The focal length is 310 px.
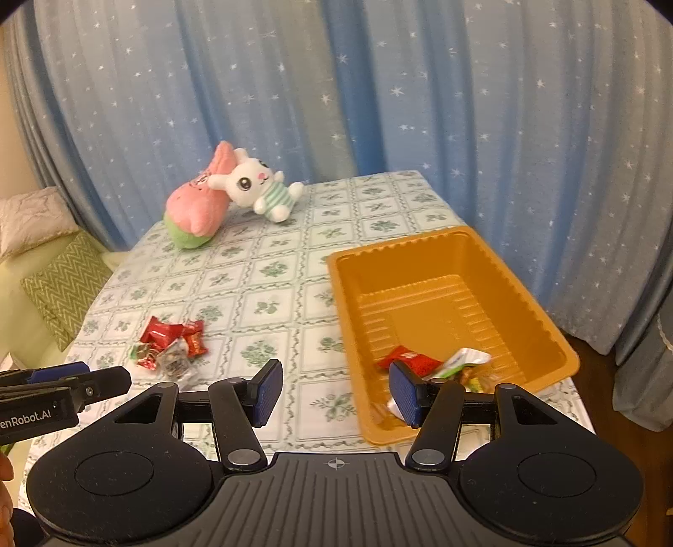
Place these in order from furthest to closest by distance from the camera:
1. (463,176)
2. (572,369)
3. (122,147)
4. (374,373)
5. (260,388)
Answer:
1. (122,147)
2. (463,176)
3. (374,373)
4. (572,369)
5. (260,388)

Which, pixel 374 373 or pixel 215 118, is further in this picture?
pixel 215 118

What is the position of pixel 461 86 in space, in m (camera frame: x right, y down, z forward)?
(0.337, -0.547, 0.661)

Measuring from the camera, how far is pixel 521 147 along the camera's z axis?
2.237ft

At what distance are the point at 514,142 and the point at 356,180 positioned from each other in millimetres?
457

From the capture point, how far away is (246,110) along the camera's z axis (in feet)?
2.576

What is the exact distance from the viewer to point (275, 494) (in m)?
0.047

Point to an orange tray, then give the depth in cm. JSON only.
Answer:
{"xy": [547, 333], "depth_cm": 26.7}

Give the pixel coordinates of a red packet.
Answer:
[410, 358]

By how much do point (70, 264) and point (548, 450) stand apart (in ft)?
5.033

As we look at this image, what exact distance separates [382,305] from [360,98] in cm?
62.6

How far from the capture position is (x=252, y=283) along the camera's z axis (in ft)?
1.703

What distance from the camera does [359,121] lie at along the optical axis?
0.780m

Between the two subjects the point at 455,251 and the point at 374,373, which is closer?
the point at 374,373

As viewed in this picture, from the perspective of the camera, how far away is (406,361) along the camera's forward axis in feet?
1.039

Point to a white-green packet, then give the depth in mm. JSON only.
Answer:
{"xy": [465, 362], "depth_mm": 306}

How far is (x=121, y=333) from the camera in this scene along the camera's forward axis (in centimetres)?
48.5

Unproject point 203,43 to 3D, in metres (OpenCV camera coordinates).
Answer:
(-0.393, -0.738, 0.662)

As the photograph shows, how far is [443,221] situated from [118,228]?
144.4 cm

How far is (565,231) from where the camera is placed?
33.02 inches
